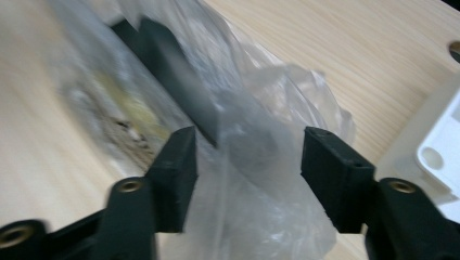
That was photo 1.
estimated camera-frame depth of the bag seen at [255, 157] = 223 mm
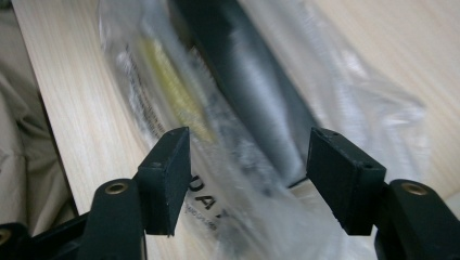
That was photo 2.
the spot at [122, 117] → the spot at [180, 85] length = 61 mm
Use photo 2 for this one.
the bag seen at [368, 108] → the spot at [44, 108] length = 299 mm
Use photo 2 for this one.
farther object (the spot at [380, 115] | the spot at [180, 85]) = the spot at [380, 115]
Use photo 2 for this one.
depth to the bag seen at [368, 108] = 229 mm
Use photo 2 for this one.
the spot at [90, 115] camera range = 201 mm
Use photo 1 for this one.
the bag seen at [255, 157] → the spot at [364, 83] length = 171 mm
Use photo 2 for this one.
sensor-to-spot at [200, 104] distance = 183 mm
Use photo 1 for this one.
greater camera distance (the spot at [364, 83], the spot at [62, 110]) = the spot at [364, 83]
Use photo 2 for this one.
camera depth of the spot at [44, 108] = 206 mm
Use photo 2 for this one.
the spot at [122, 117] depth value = 203 mm
